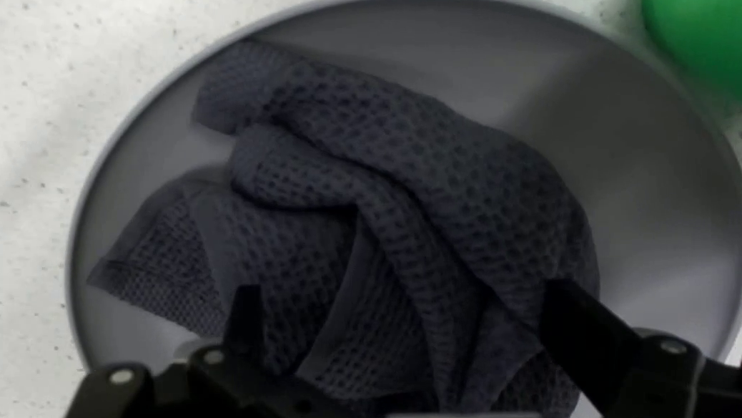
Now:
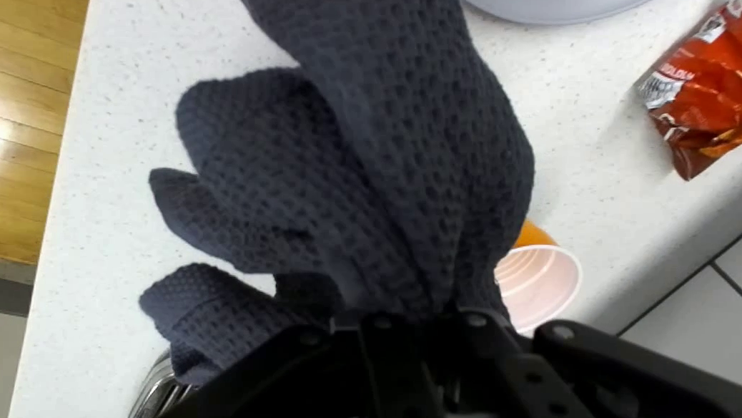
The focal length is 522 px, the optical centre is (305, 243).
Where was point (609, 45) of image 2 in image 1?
out of view
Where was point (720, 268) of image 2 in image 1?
out of view
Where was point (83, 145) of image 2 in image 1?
out of view
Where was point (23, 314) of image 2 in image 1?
out of view
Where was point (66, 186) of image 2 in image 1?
out of view
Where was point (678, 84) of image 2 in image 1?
out of view
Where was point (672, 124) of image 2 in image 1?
out of view
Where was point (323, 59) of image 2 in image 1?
moved
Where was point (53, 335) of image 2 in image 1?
out of view
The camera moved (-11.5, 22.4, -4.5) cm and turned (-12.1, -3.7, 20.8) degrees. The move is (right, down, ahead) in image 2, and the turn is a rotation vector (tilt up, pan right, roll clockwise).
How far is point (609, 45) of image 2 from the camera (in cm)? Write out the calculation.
In image 1: out of view, so can't triangulate
Estimated depth ≈ 37.8 cm
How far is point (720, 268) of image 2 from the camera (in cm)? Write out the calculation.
In image 1: out of view, so can't triangulate
Estimated depth ≈ 53.8 cm
